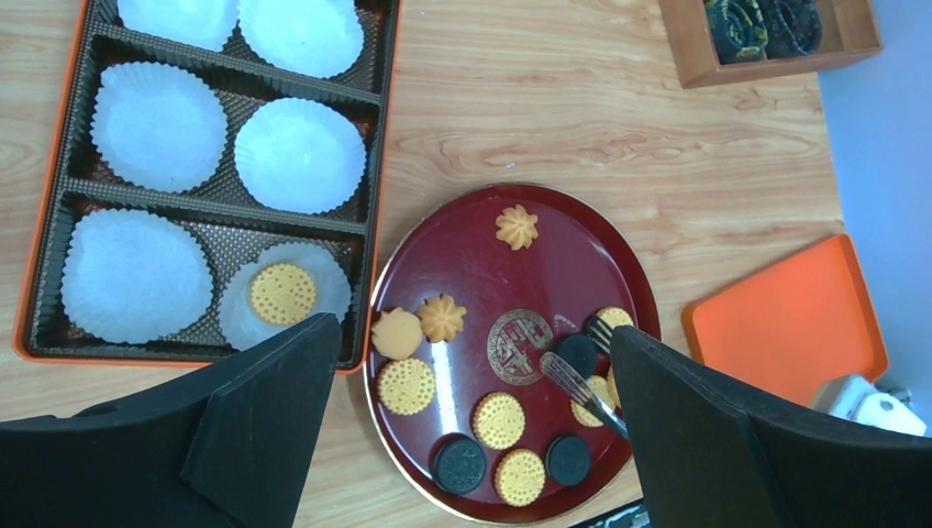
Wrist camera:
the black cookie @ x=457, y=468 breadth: 4.6 cm
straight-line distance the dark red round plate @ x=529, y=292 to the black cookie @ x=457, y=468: 16.9 cm
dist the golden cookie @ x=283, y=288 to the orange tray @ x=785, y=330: 59.0 cm
